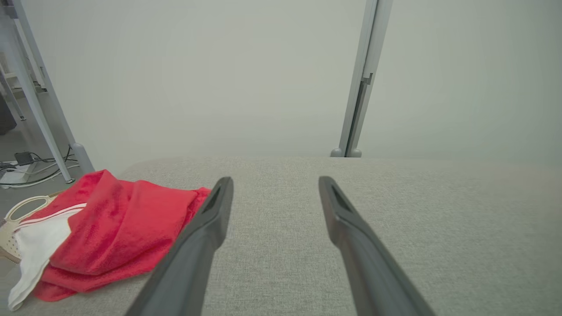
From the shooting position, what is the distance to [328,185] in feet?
0.317

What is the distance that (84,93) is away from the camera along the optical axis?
68.4cm

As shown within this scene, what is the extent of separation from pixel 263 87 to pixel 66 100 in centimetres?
66.8

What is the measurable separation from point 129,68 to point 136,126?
0.636 ft

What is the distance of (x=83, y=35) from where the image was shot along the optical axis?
597 mm

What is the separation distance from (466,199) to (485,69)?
60.8cm

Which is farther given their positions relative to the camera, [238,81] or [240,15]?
[238,81]

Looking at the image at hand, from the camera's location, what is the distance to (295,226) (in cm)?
27.8

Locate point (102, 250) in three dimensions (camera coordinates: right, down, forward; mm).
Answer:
(-165, 77, 194)

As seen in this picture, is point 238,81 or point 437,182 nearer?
point 437,182

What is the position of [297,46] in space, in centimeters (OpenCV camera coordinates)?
(4.9, -35.9, 63.3)

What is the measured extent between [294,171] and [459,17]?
2.246 feet

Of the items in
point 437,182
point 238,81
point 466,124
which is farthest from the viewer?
point 466,124

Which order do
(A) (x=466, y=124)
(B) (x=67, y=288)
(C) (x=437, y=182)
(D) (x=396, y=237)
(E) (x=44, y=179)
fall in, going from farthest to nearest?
(E) (x=44, y=179) > (A) (x=466, y=124) > (C) (x=437, y=182) > (D) (x=396, y=237) > (B) (x=67, y=288)

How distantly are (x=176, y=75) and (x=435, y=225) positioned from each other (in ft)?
2.467

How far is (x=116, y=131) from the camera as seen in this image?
757 millimetres

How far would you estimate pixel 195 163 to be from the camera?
0.437m

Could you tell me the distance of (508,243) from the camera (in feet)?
0.846

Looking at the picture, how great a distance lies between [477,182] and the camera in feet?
1.272

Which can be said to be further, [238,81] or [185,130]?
[185,130]

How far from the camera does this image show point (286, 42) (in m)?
0.627

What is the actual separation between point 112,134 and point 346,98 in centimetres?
83.3

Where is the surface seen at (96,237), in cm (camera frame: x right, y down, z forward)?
(-17.0, 6.5, 19.3)
